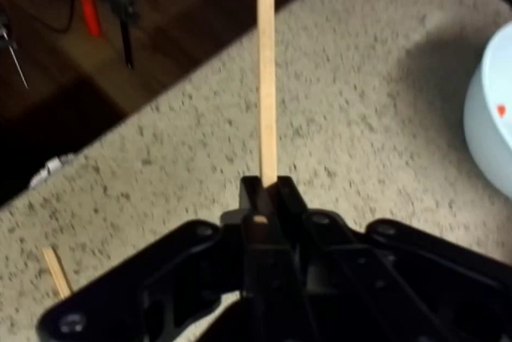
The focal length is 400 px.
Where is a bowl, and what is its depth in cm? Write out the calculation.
Location: (492, 144)
Edge pixels: (503, 25), (503, 193)
Apparent size = 193 - 25 = 168 px
Real size ~ 13.6 cm
Distance from the camera = focal length * real size / apparent size = 400 * 13.6 / 168 = 32.4 cm
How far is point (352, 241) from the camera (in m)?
0.114
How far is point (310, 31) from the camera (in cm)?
41.0
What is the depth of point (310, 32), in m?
0.410
